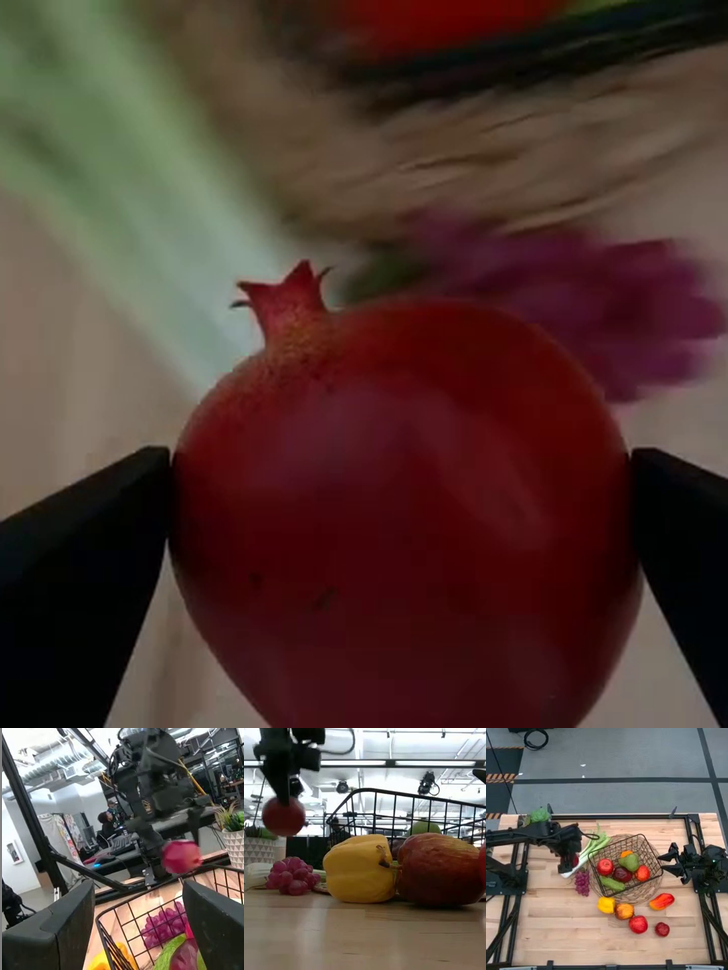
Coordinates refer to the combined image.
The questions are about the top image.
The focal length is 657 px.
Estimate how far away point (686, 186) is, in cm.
25.5
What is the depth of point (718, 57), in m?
0.243
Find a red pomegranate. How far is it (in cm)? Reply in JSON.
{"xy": [407, 506], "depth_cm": 8.2}
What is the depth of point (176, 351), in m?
0.242
